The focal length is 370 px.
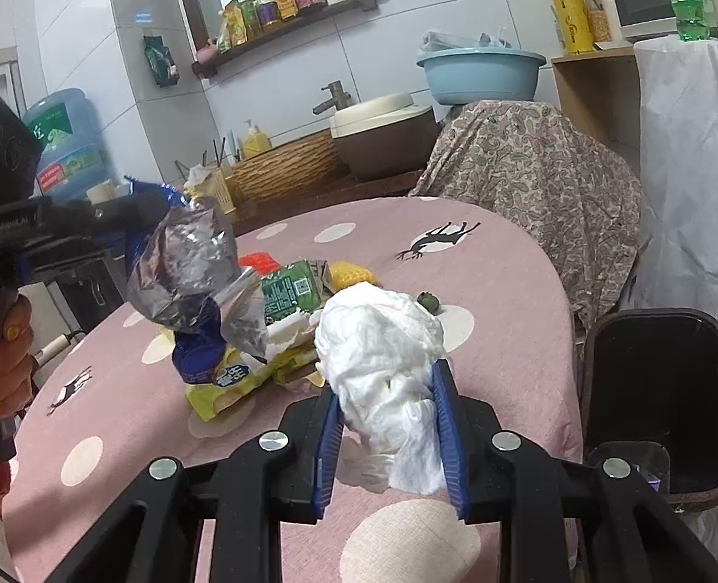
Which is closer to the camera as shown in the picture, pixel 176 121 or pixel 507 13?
pixel 507 13

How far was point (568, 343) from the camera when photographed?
0.231 metres

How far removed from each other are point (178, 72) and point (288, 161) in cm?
71.1

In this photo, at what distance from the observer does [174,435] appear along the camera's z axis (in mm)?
280

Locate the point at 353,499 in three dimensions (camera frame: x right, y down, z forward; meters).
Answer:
(-0.005, 0.118, 0.187)

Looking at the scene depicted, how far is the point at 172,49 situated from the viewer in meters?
1.058

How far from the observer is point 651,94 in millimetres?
429

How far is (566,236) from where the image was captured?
80.3 centimetres

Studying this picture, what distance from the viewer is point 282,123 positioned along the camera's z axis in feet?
4.184

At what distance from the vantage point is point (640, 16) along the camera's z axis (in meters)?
0.462

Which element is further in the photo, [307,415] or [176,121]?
[176,121]

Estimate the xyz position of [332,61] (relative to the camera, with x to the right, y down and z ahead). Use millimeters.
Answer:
(-108, -799, 1125)

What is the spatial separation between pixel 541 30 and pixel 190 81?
50.94 inches

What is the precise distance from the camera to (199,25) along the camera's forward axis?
108.8 cm

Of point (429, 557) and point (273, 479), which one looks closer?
point (273, 479)

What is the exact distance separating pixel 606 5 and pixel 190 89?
1421 millimetres

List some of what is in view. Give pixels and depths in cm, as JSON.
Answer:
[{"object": "dark bin", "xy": [666, 407], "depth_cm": 44.1}, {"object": "bench", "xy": [412, 546], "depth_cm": 15.2}]

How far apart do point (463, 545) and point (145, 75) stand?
139.4 centimetres
